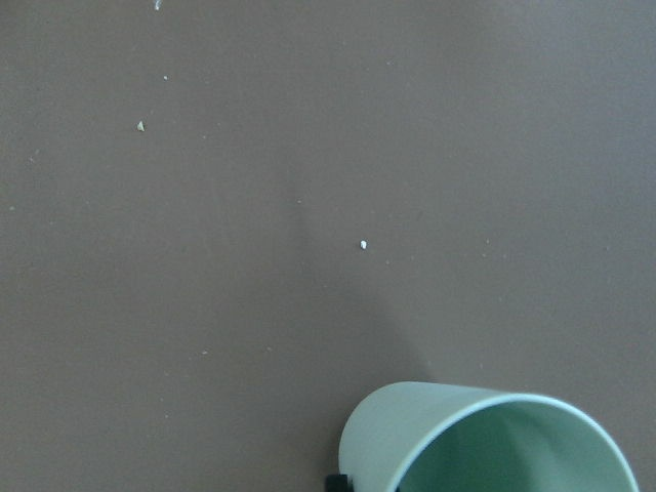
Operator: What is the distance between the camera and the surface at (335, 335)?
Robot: 20.8 cm
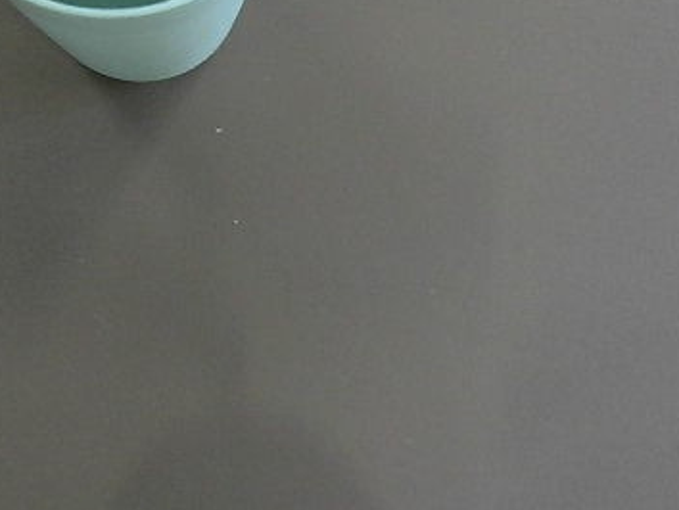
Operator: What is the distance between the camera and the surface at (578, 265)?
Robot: 27.4 cm
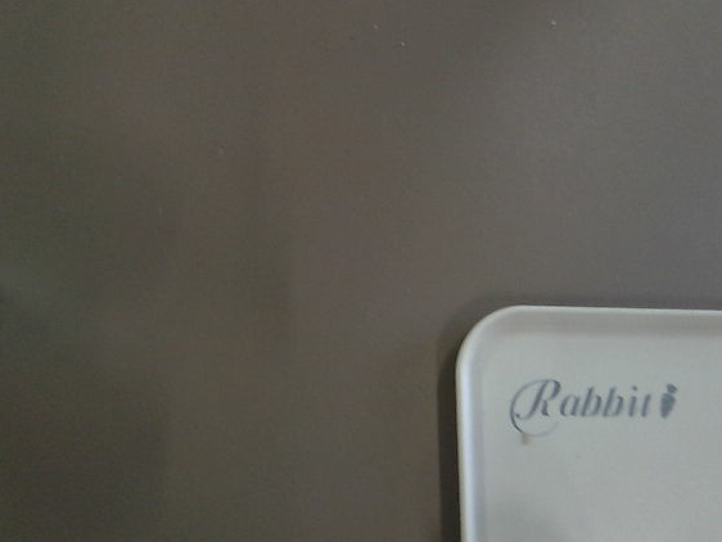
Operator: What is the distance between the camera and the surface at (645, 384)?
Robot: 30.7 cm
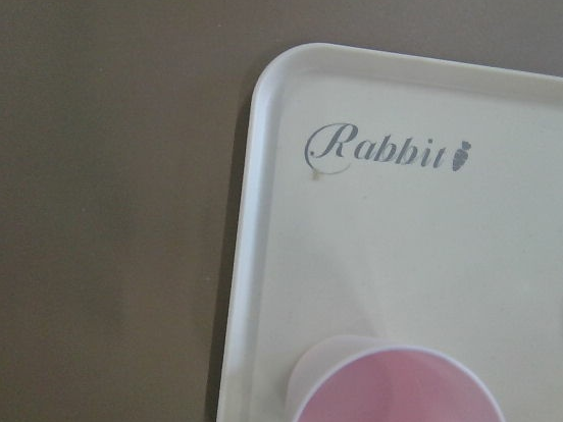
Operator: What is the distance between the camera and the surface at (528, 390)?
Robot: 23.9 cm
